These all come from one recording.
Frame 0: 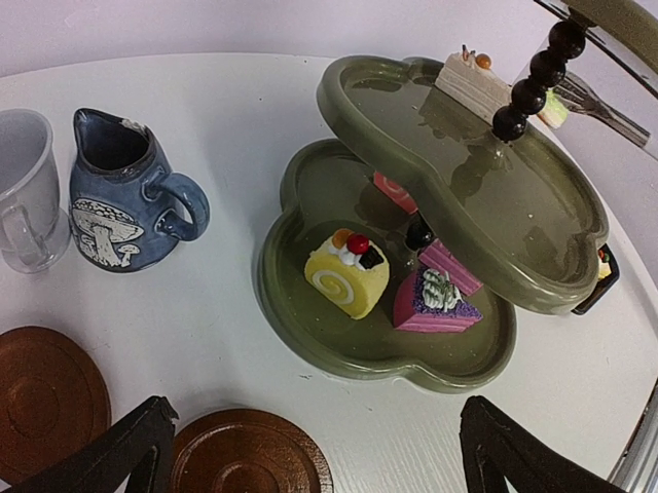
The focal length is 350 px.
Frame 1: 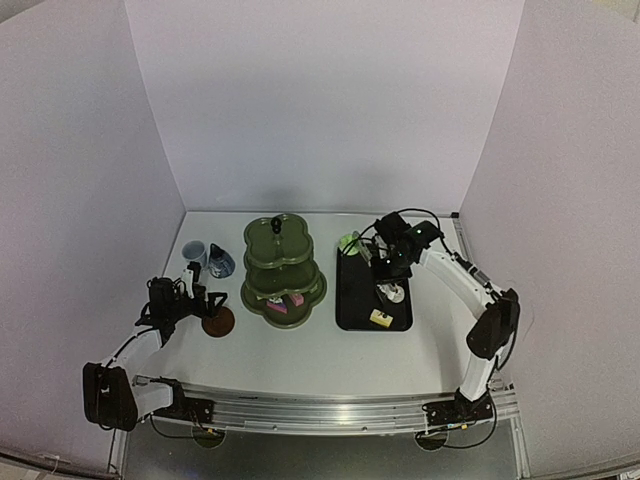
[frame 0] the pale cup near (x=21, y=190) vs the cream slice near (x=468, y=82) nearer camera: the pale cup
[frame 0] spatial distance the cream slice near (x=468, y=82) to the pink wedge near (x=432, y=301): 177 mm
